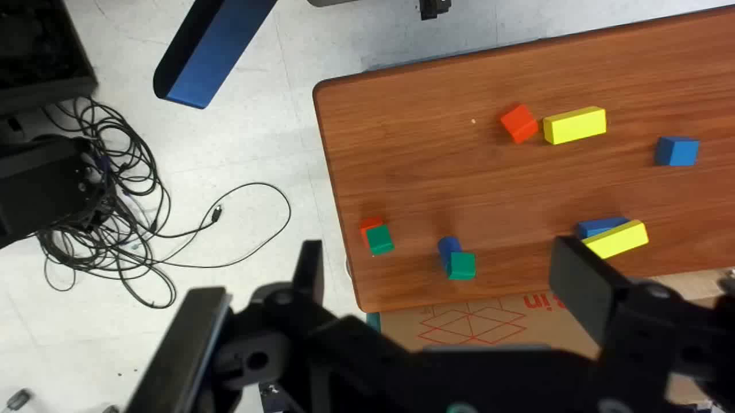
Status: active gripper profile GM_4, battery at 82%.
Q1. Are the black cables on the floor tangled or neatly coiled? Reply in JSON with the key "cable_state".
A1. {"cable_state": "tangled"}

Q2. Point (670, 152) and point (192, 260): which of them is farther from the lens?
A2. point (192, 260)

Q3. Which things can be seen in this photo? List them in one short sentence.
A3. There are red, yellow, blue and green blocks on a brown tabletop, black cables on a pale floor, some cardboard, and black gripper parts.

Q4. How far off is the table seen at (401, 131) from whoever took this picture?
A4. 54.3 centimeters

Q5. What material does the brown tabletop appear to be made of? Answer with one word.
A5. Wood

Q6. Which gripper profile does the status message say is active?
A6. Profile GM_4

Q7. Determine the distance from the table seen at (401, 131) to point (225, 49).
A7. 29.4 centimeters

